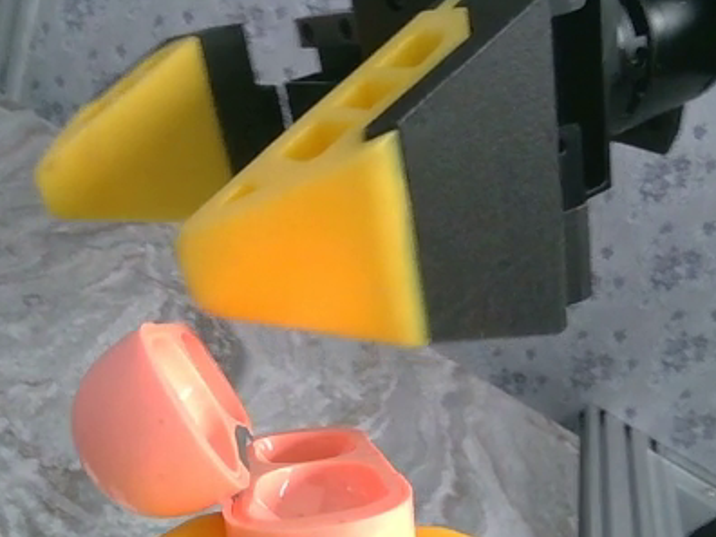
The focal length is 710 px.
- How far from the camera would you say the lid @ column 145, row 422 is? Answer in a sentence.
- The camera is 7.0 centimeters from the lid @ column 145, row 422.
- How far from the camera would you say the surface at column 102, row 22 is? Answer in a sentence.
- The camera is 72.8 centimeters from the surface at column 102, row 22.
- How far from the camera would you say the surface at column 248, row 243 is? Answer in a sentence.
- The camera is 10.8 centimeters from the surface at column 248, row 243.
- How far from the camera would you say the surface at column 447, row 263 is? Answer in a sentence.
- The camera is 11.2 centimeters from the surface at column 447, row 263.
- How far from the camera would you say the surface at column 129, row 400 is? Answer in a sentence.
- The camera is 7.0 centimeters from the surface at column 129, row 400.
